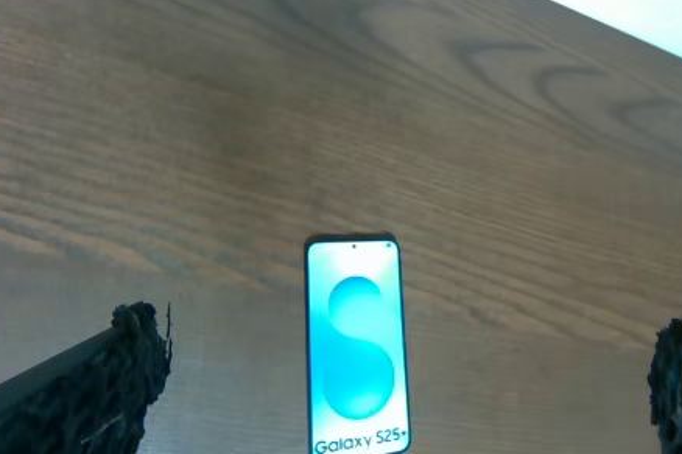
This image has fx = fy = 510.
**Question:** From the tips of the fingers, how far is it to the phone seen at (354, 305)? Measure in mm.
**Answer:** Roughly 295 mm

